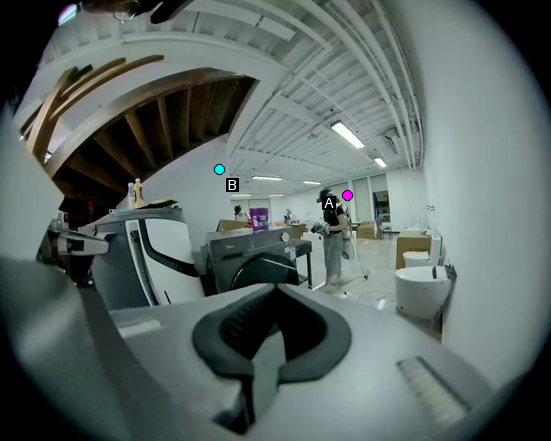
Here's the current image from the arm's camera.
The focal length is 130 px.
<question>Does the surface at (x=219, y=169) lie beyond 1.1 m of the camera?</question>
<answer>Yep</answer>
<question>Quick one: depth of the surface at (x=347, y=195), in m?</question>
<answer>5.06 m</answer>
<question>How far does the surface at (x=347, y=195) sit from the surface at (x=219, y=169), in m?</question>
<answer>5.00 m</answer>
